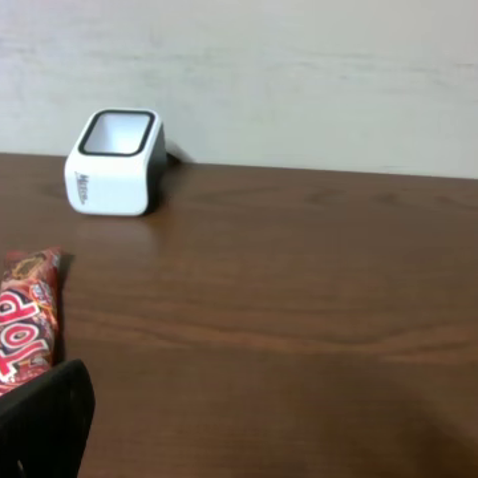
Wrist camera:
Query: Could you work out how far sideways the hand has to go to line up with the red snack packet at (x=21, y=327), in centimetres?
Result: For the red snack packet at (x=21, y=327): 19.8 centimetres to the left.
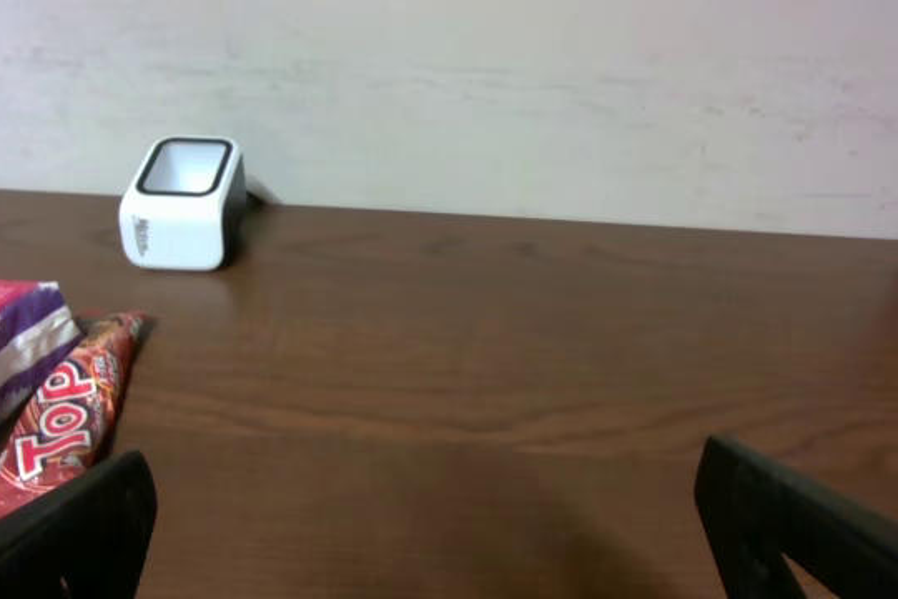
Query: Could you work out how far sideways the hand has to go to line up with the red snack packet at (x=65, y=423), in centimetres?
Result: For the red snack packet at (x=65, y=423): 19.3 centimetres to the left.
